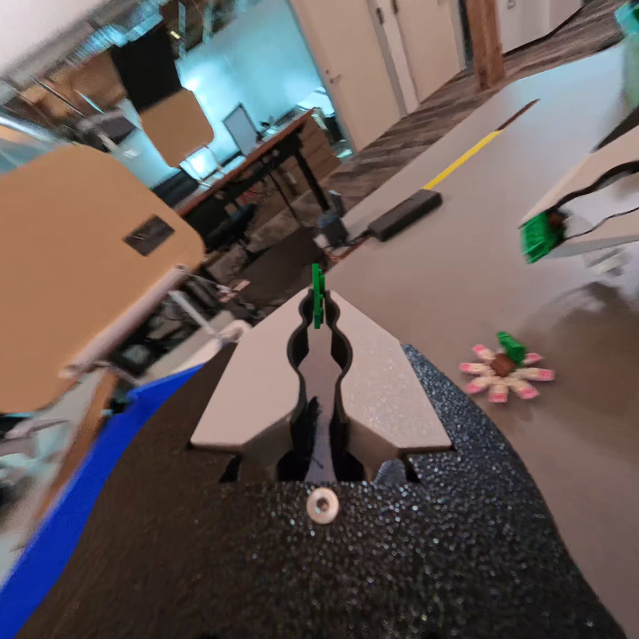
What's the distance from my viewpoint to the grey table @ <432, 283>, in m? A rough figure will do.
0.36 m
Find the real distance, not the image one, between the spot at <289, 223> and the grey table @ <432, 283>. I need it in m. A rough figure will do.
3.21 m
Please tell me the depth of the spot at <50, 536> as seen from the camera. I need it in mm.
250 mm
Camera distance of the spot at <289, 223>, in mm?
3314 mm
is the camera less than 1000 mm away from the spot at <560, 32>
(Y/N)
N
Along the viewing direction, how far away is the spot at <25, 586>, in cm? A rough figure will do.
23 cm
